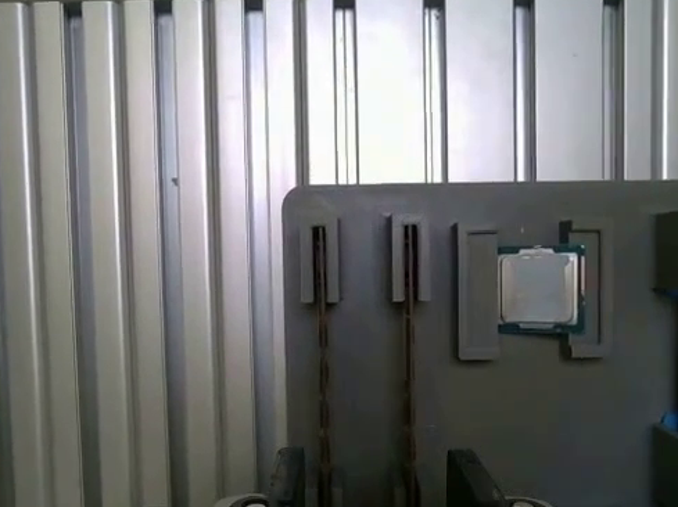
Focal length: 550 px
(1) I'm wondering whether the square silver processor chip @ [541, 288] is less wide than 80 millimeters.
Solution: yes
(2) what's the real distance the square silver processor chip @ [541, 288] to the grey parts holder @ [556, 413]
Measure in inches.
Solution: 2.2 inches
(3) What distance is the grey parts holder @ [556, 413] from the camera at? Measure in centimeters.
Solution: 23.7 centimeters
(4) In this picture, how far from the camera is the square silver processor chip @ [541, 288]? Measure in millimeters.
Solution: 227 millimeters
